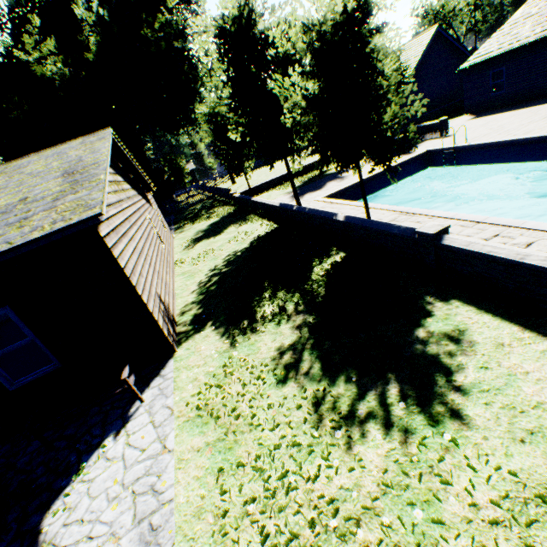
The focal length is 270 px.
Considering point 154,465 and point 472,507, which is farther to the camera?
point 154,465

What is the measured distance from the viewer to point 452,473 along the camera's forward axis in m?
2.82

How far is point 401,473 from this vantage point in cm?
297

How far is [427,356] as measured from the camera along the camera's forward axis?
13.5ft

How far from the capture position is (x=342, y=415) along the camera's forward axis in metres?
3.76

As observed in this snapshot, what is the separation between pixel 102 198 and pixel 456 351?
580cm

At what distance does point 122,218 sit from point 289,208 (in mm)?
6814

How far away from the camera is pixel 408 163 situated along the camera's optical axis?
1619 cm

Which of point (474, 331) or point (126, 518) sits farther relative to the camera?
point (474, 331)

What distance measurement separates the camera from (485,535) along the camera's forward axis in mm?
2375

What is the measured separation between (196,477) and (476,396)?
12.4ft

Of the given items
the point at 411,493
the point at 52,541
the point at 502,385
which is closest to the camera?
the point at 411,493

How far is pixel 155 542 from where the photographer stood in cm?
320

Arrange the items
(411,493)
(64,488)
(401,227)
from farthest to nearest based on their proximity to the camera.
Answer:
1. (401,227)
2. (64,488)
3. (411,493)

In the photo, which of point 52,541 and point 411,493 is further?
point 52,541

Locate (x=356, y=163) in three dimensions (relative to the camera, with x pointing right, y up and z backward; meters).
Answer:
(2.51, 3.31, -8.24)

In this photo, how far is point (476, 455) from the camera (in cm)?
288

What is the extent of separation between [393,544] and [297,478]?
44.2 inches

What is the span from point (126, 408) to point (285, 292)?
14.1 feet

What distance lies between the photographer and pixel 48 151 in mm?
8672

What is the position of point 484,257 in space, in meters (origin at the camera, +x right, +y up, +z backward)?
(3.56, 0.27, -4.62)

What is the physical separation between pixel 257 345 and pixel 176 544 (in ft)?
10.3

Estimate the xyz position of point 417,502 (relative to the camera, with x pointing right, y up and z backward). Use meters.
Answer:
(1.43, -2.28, -2.71)
